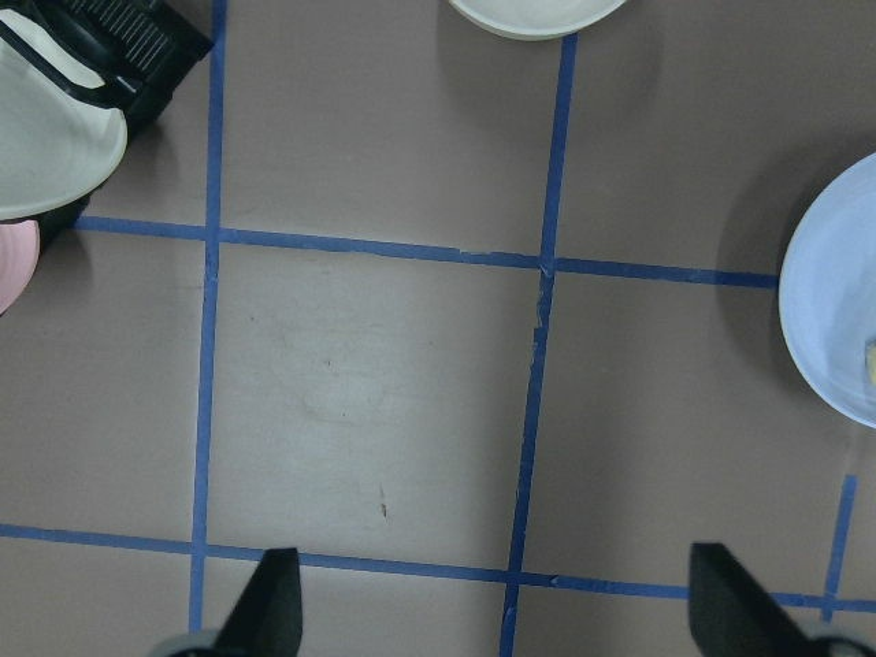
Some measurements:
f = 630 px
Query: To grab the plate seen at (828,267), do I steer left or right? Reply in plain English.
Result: Pretty sure it's right.
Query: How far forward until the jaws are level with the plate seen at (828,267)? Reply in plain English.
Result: That'd be 11.7 in.
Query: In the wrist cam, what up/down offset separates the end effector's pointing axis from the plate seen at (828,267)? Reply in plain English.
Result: Moving 2.7 in up aligns it.
